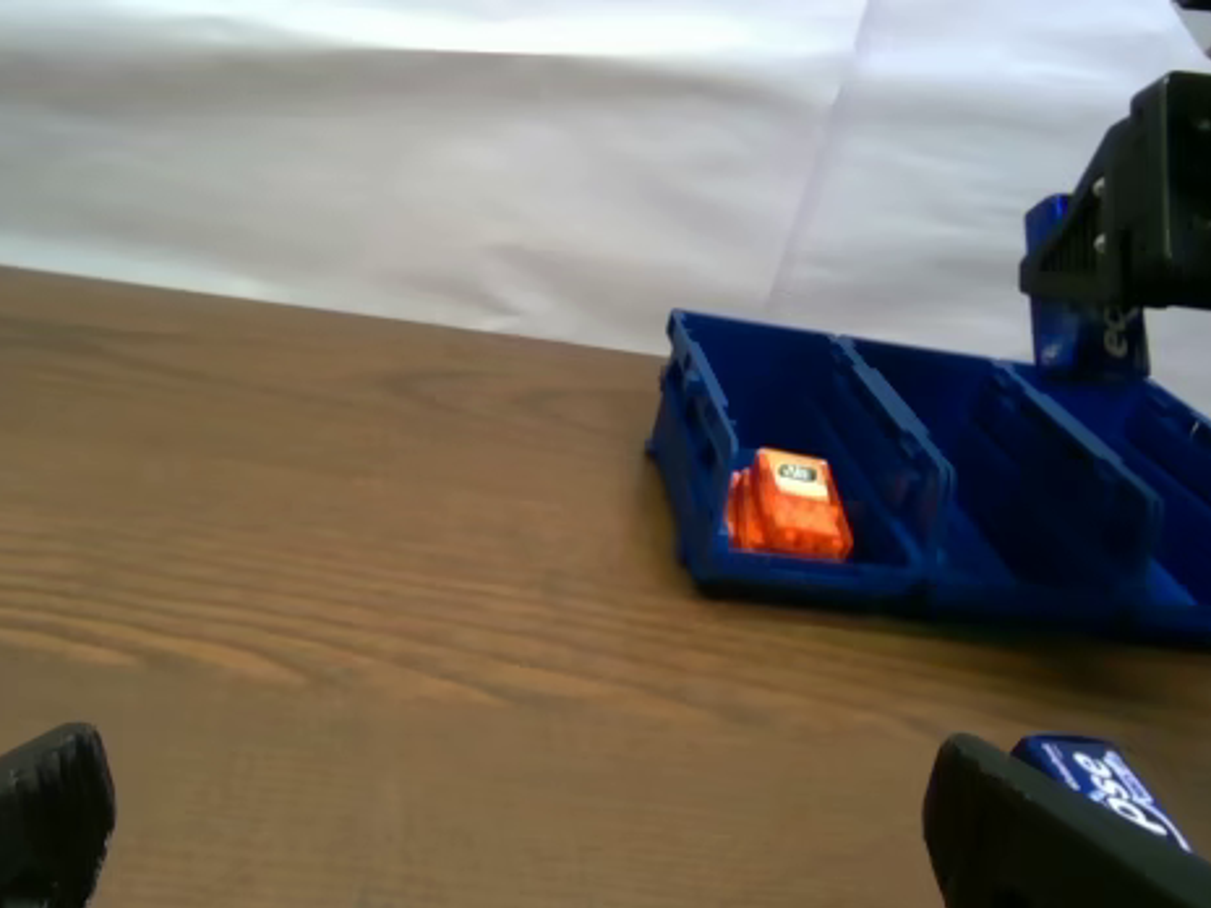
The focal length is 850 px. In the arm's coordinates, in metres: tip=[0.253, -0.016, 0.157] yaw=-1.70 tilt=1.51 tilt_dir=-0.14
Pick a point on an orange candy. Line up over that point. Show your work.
Orange candy: at (784, 512)
Where the gripper would land: below the picture
Offset right in the picture ≈ 0.133 m
Offset up in the picture ≈ 0.265 m
Picture right, in the arm's axes = (cos(yaw), sin(yaw)) = (cos(-1.70), sin(-1.70)) = (-0.129, -0.992)
Picture up, in the arm's axes = (-sin(yaw), cos(yaw)) = (0.992, -0.129)
Move = offset right × picture right + offset up × picture up = 0.133 × (-0.129, -0.992) + 0.265 × (0.992, -0.129) = (0.246, -0.166) m
Target = tip + move = (0.253, -0.016) + (0.246, -0.166) = (0.499, -0.182) m
Length of the move = √(0.246² + (-0.166)²) = 0.297 m
Lined up before moving (within 0.02 m)? 0.297 ≥ 0.02, so no
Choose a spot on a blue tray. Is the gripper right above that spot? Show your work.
Blue tray: at (1060, 507)
Where the gripper would land: below the picture
Offset right in the picture ≈ 0.281 m
Offset up in the picture ≈ 0.304 m
Picture right, in the arm's axes = (cos(yaw), sin(yaw)) = (cos(-1.70), sin(-1.70)) = (-0.129, -0.992)
Picture up, in the arm's axes = (-sin(yaw), cos(yaw)) = (0.992, -0.129)
Move = offset right × picture right + offset up × picture up = 0.281 × (-0.129, -0.992) + 0.304 × (0.992, -0.129) = (0.265, -0.318) m
Target = tip + move = (0.253, -0.016) + (0.265, -0.318) = (0.518, -0.334) m
Length of the move = √(0.265² + (-0.318)²) = 0.414 m
Lined up (within 0.02 m)? 0.414 ≥ 0.02, so no
